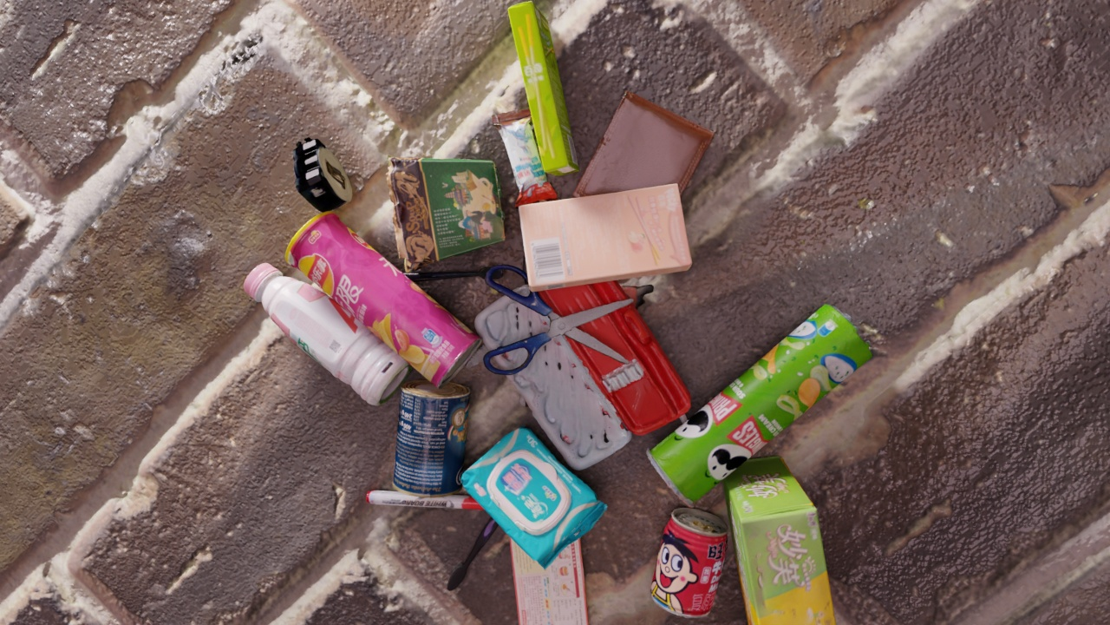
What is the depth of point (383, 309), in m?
0.79
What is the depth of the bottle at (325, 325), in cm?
85.8
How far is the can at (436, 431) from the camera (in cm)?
84.9
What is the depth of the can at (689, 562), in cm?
83.0
